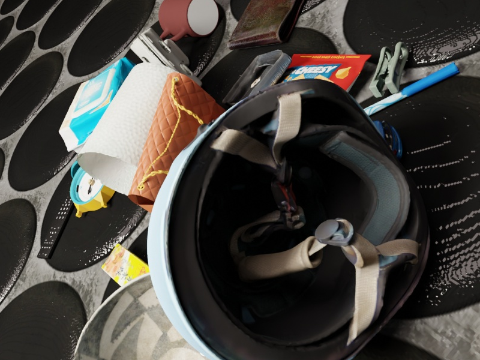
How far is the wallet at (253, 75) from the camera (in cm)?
74.4
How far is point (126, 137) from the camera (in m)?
0.718
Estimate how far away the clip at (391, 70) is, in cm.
62.6
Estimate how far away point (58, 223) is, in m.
0.905
